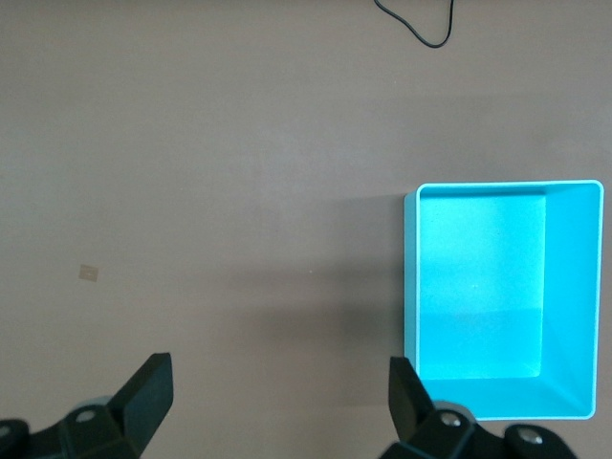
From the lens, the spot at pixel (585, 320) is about 49.6 centimeters away.
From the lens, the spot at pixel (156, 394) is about 13.5 centimeters away.
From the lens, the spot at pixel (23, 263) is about 58.7 centimeters away.
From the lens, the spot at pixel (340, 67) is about 56.2 centimeters away.
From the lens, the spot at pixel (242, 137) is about 57.0 centimeters away.
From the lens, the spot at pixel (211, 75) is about 56.4 centimeters away.
